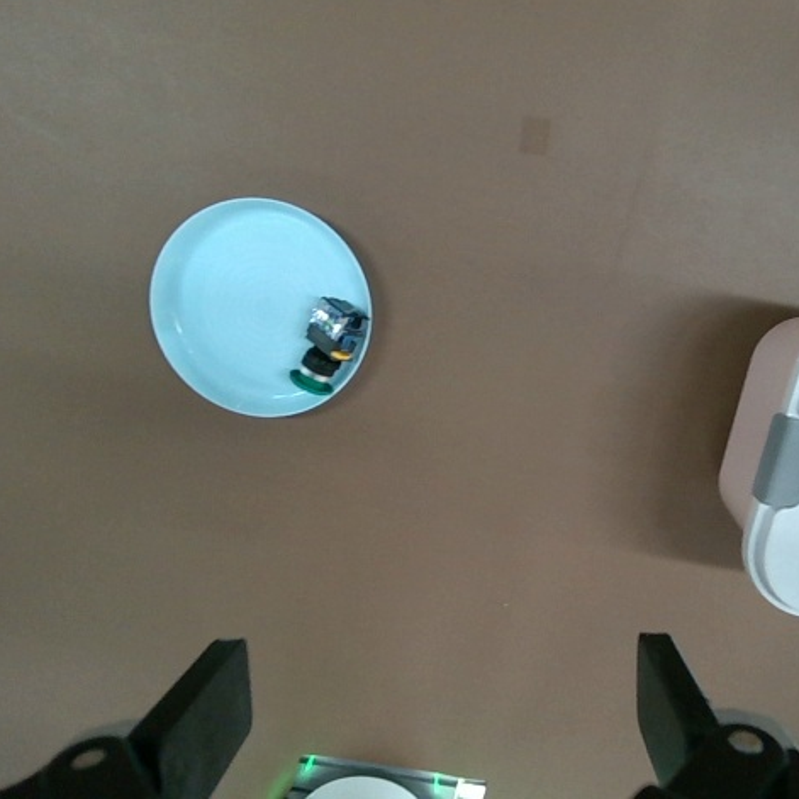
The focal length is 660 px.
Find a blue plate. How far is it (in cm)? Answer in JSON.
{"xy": [240, 277], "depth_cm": 56.4}
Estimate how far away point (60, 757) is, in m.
0.104
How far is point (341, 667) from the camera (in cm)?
66.3
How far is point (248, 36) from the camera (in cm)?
52.2
